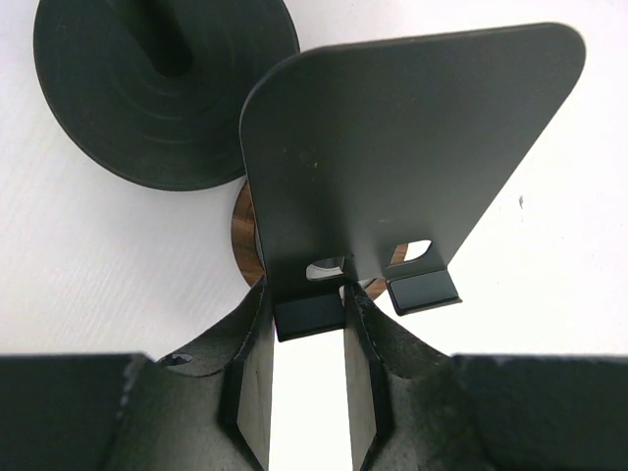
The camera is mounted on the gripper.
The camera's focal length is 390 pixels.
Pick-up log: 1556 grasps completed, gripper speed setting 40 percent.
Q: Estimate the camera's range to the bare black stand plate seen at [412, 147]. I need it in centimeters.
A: 8.4cm
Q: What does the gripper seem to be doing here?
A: It seems to be gripping or reaching for a flat plate by one of its lower tabs.
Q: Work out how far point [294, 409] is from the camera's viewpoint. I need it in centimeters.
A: 21.6cm
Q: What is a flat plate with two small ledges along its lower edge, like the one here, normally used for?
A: It normally props up something like a phone or tablet, with the ledges holding its bottom edge.
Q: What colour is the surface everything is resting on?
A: White
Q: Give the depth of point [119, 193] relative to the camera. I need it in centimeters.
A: 18.3cm
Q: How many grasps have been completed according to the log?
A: The log says 1556 grasps have been completed.
